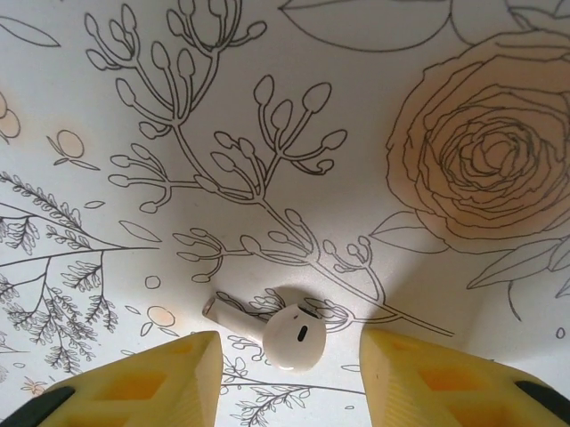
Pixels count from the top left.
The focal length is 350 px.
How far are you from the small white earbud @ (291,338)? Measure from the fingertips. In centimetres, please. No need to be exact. 1 cm
